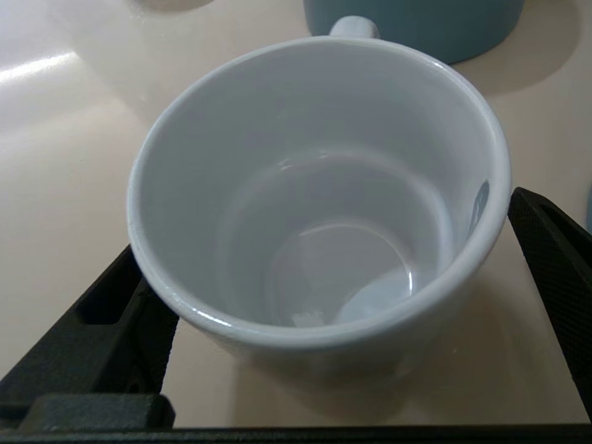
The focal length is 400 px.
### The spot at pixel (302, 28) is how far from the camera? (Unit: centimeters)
25.4 centimeters

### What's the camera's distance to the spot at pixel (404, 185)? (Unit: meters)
0.126 meters

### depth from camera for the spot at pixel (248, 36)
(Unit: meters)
0.262 meters

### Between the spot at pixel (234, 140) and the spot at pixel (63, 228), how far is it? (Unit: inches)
5.1 inches

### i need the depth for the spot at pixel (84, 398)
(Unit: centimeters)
6.3 centimeters

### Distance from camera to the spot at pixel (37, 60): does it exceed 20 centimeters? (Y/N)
Y

